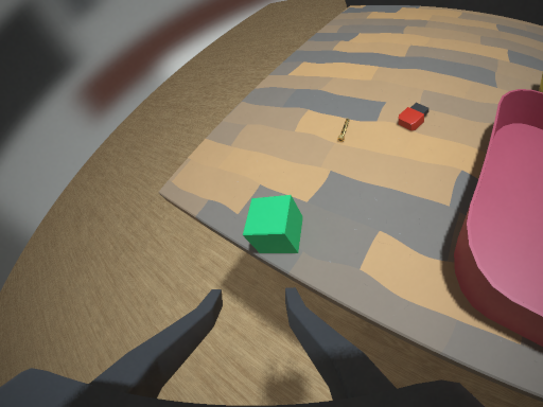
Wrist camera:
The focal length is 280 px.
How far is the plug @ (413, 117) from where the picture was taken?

about 0.323 m

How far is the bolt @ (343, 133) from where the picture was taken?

about 0.365 m

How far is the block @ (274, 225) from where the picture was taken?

about 0.271 m

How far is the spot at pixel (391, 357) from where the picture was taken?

about 0.904 m

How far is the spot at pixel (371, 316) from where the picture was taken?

about 0.227 m

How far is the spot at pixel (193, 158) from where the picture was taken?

about 0.483 m

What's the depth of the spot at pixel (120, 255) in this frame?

about 1.885 m

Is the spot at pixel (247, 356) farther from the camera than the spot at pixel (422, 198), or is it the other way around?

the spot at pixel (247, 356)

